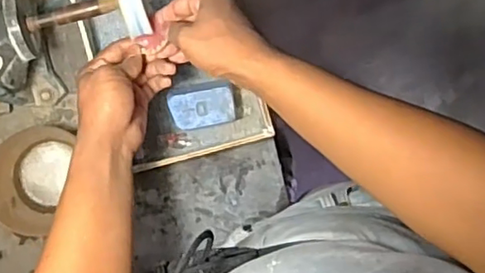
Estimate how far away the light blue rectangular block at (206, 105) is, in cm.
70.9
